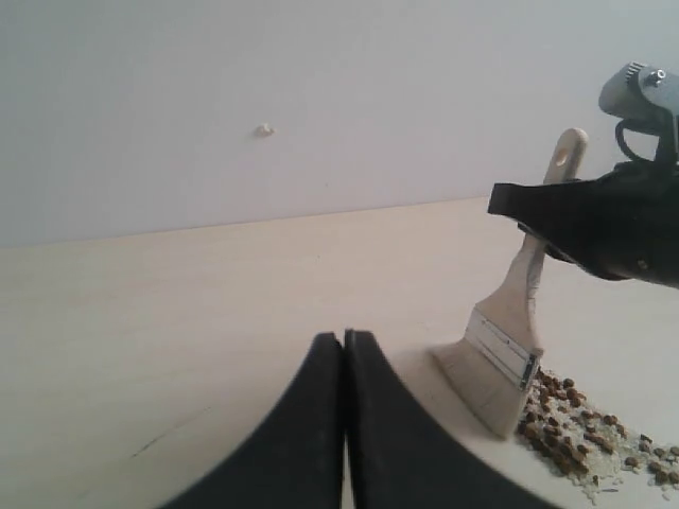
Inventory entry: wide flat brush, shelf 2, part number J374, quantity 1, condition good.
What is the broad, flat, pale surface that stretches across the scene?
It is a tabletop.
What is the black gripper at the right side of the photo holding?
A pale brush-like tool
In this picture, how far from the camera is the beans at (582, 434) (centimeters)? Return JSON.
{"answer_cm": 38.1}
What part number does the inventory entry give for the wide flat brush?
The part number given is J374.
Range to the spot at (376, 460) (centimeters)? Return JSON.
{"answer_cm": 6.9}
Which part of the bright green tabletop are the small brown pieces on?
The right side, but the tabletop is pale, not green
